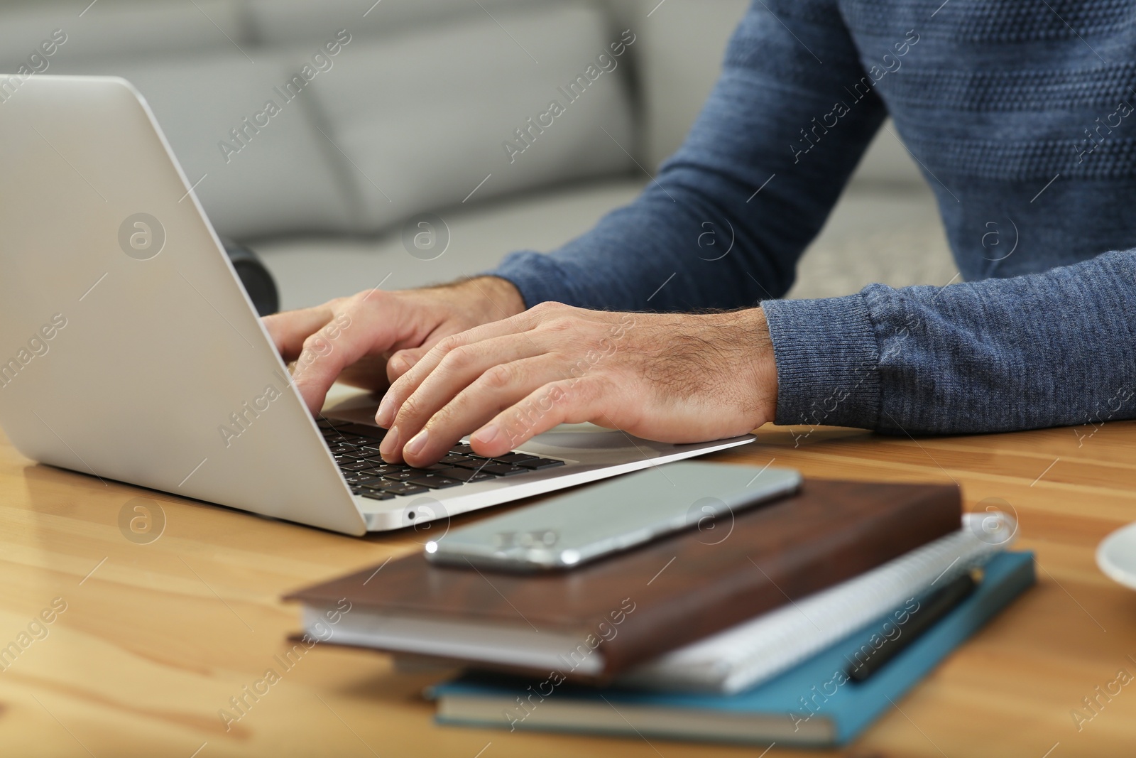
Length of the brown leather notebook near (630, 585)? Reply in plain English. In real life, the brown leather notebook near (630, 585) is about 20.1 centimeters long.
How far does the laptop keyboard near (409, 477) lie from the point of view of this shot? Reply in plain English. The range from the camera to the laptop keyboard near (409, 477) is 72.9 centimeters.
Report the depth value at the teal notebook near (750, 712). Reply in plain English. Along the camera's viewing axis, the teal notebook near (750, 712) is 50.1 centimeters out.
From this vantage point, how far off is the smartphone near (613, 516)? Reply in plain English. The distance between the camera and the smartphone near (613, 516) comes out to 56.7 centimeters.
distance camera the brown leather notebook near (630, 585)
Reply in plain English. The depth at the brown leather notebook near (630, 585) is 52.4 centimeters.
